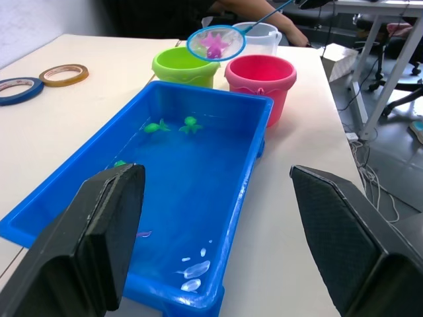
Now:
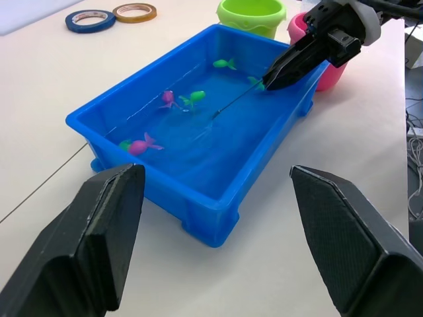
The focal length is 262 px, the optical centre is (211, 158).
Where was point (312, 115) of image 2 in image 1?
[266, 154]
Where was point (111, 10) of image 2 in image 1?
[37, 76]
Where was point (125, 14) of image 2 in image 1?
[53, 78]
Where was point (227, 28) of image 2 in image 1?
[167, 84]
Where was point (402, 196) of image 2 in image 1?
hidden
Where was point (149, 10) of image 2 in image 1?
[79, 71]
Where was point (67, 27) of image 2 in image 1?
out of view
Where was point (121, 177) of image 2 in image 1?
on the gripper
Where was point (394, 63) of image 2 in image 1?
[322, 89]
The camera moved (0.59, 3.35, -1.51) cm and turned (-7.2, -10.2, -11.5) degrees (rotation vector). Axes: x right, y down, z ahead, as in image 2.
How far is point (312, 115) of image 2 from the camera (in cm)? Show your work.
In image 1: (266, 154)
Lens distortion: small
Corrected for the turn = (266, 154) rotated by (7.2, 10.2, 11.5) degrees = (321, 137)
Shift in y = 137 − 115 = 22 px
Pixels from centre = 137 − 158 = -21 px
Depth = (focal length × move down − pixels from centre × move ahead) ÷ shift = (262 × 3.35 − (-21) × (-1.51)) ÷ 22 = (877.7 − 31.71) ÷ 22 = 845.99 ÷ 22 = 38.5 cm
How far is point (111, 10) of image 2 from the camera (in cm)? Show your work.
In image 1: (37, 76)
Lens distortion: small
Corrected for the turn = (37, 76) rotated by (7.2, 10.2, 11.5) degrees = (112, 20)
Shift in y = 20 − 10 = 10 px
Pixels from centre = 20 − 158 = -138 px
Depth = (focal length × move down − pixels from centre × move ahead) ÷ shift = (262 × 3.35 − (-138) × (-1.51)) ÷ 10 = (877.7 − 208.38) ÷ 10 = 669.32 ÷ 10 = 66.9 cm
